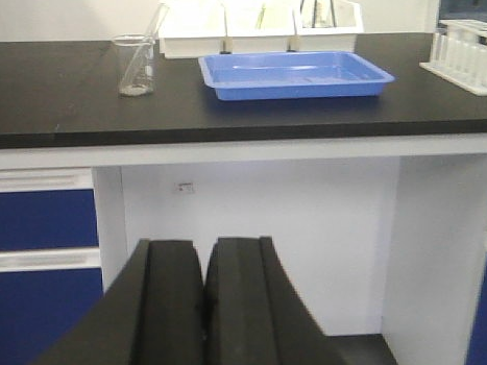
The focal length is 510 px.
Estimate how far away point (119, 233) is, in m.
1.115
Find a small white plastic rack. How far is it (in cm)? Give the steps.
Location: (270, 19)
Edge pixels: (160, 29), (362, 24)
Size in the image = √((362 - 160)² + (29 - 24)²) = 202 px
True size ≈ 46.1 cm
Depth = focal length · true size / size in the image = 510 · 46.1 / 202 = 116.4 cm
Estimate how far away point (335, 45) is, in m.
1.200
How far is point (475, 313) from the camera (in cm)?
93.9
